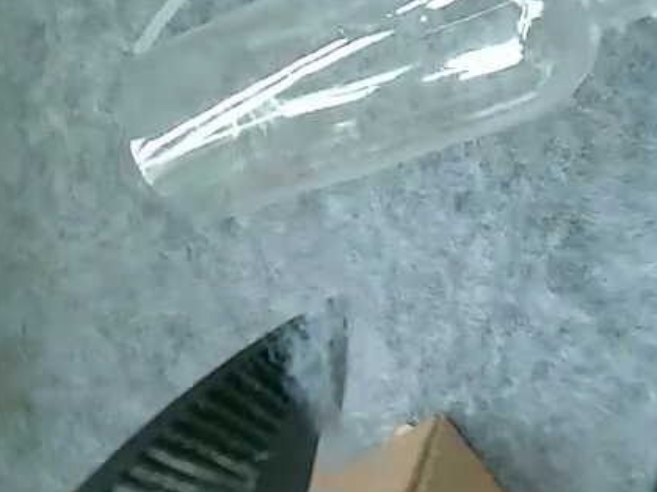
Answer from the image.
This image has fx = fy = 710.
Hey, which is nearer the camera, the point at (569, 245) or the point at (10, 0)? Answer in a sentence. Between the point at (569, 245) and the point at (10, 0), the one closer to the camera is the point at (569, 245).
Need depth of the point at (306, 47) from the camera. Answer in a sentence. The depth of the point at (306, 47) is 168 millimeters.
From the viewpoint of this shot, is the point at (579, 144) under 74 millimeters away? no
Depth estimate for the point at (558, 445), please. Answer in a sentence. The distance between the lens and the point at (558, 445) is 183 millimeters.
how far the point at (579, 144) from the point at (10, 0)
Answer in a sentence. The distance separating the point at (579, 144) and the point at (10, 0) is roughly 151 millimeters.
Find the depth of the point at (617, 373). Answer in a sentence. As far as I can tell, the point at (617, 373) is 171 millimeters from the camera.
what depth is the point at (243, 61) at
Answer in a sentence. Looking through the camera, the point at (243, 61) is about 175 millimeters away.
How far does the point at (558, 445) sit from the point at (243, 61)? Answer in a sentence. A straight line from the point at (243, 61) to the point at (558, 445) would be 126 millimeters long.
